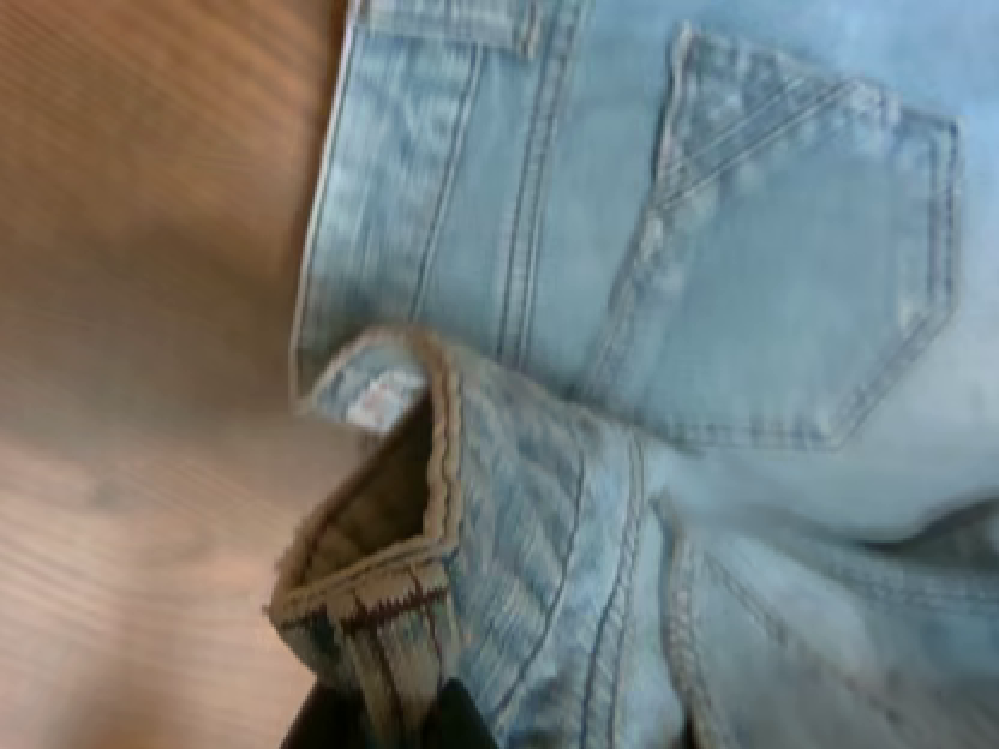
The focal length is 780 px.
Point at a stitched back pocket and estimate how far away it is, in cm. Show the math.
Pixel: (784, 289)
Edge pixels: (738, 445), (840, 77)
Span in pixels = sqrt((840 - 738)**2 + (445 - 77)**2) = 382 px
Physical span ~ 12.8 cm
Depth = focal length * physical span / span in pixels = 780 * 12.8 / 382 = 26.1 cm
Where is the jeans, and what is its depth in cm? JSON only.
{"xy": [769, 219], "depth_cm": 26.5}
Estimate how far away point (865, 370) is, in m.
0.288
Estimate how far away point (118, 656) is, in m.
0.292
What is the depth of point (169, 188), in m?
0.237
